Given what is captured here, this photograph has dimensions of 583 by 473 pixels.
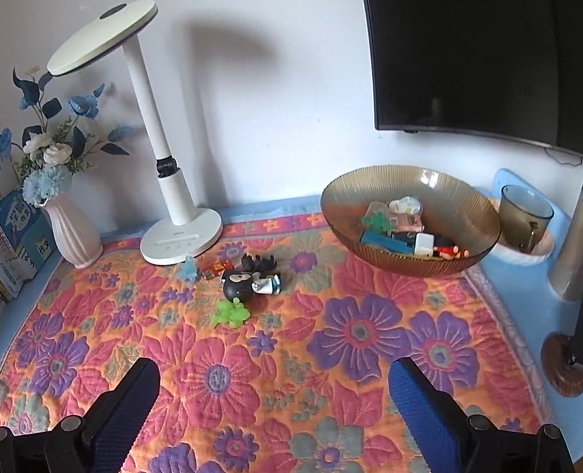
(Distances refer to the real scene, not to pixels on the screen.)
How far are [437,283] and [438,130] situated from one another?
264mm

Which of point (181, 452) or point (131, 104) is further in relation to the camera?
point (131, 104)

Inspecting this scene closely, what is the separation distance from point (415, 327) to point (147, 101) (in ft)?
1.622

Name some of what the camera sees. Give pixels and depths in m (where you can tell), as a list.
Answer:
- thermos [579, 235]
- black round toy [239, 284]: 0.343 m
- green toy [232, 314]: 0.330 m
- brown glass bowl [450, 194]
- white desk lamp [174, 227]: 0.513 m
- flowered cloth [269, 393]: 0.254 m

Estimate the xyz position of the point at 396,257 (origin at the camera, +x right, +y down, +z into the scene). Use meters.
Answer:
(0.114, 0.020, 0.302)

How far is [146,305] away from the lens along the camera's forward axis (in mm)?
373

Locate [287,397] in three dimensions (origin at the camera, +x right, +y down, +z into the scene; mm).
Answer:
(-2, 152, 249)

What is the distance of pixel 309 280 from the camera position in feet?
1.257

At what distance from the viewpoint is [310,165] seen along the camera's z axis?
571 millimetres

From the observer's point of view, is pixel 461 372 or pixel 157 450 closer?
pixel 157 450

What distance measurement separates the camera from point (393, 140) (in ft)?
1.786

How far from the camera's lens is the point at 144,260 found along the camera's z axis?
465 mm

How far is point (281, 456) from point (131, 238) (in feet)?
1.630

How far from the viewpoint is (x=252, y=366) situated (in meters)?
0.282

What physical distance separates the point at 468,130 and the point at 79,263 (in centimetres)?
77.3

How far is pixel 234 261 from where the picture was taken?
43.4 centimetres

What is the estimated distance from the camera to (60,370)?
0.907 feet
